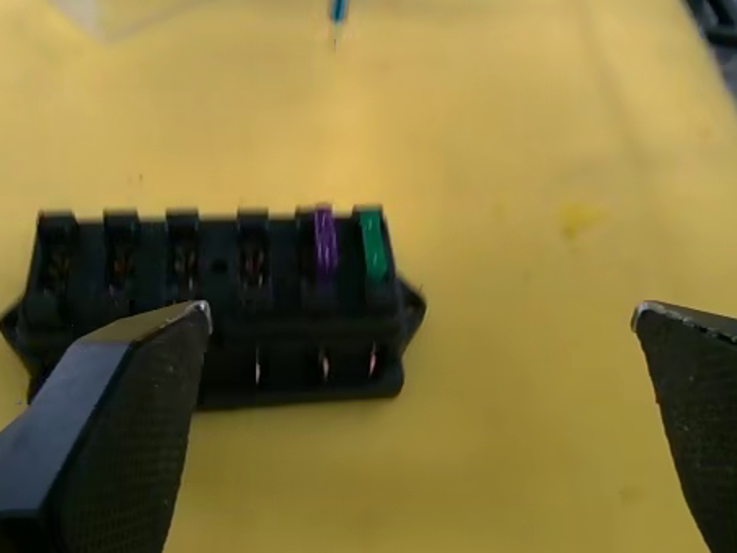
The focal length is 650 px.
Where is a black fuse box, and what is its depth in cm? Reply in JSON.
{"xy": [315, 314], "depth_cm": 15.1}
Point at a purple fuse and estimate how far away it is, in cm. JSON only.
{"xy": [325, 240], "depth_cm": 15.7}
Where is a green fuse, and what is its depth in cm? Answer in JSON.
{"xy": [377, 261], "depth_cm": 15.4}
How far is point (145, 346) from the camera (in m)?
0.076
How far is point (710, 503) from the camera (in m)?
0.082
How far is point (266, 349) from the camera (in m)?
0.153
